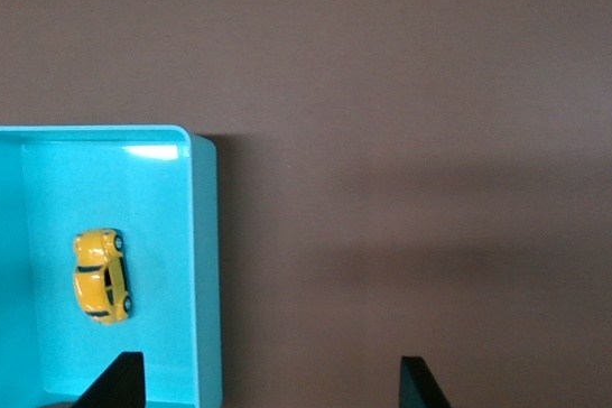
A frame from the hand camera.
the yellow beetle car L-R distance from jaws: 199 millimeters left.
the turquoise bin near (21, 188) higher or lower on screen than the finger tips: Higher.
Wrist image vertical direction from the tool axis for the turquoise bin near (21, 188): Up.
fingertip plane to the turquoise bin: 321 millimeters.
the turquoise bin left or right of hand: Left.
